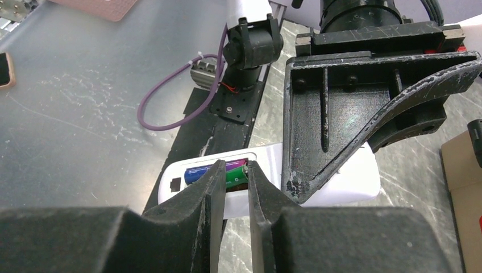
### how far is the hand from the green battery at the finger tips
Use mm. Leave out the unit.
8

